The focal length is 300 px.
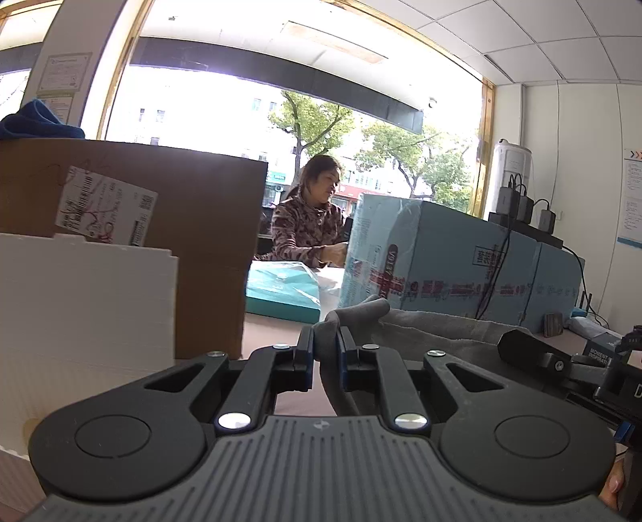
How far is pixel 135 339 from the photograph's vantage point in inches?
8.10

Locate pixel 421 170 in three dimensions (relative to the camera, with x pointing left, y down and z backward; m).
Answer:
(-1.448, -1.345, -4.091)

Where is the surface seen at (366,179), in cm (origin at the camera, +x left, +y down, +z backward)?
(-63.2, -116.1, -410.5)

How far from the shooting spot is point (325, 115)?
3705mm

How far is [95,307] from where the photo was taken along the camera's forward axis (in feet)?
0.634

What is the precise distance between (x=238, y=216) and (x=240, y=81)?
12.004 feet

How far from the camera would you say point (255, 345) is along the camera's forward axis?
0.481m

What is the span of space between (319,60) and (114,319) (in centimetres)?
390.4

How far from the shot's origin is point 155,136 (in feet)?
9.630

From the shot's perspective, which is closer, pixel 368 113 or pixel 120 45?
pixel 120 45

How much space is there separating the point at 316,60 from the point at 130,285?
3885mm

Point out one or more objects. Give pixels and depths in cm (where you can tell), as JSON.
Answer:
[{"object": "closed brown cardboard box", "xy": [201, 241], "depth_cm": 35.6}, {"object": "small dark box", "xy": [602, 351]}, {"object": "cable", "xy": [492, 281]}, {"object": "white shipping label", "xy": [106, 211], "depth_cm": 29.5}, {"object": "white foam slab", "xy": [80, 321], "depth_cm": 18.5}, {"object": "flat teal box", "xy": [283, 293], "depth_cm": 67.7}]

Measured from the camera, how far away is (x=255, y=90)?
328.4 centimetres

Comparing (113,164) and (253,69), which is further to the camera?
(253,69)

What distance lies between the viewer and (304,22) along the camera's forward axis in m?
2.310

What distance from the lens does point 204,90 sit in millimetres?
3018

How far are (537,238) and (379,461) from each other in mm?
857
